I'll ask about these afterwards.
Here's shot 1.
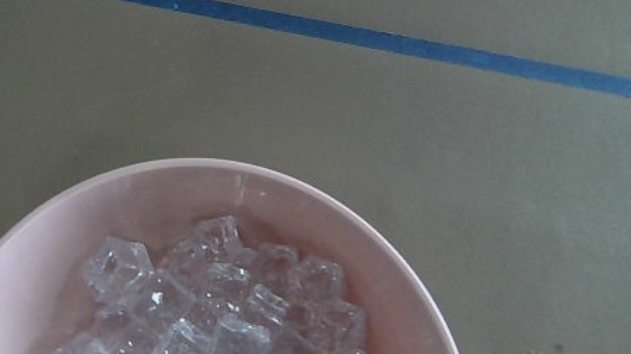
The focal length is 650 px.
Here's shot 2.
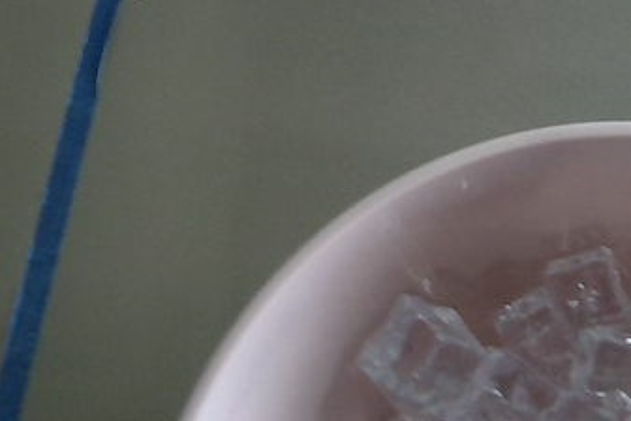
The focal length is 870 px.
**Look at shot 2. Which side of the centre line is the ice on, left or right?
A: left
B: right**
B

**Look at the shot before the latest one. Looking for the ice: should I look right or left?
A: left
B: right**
A

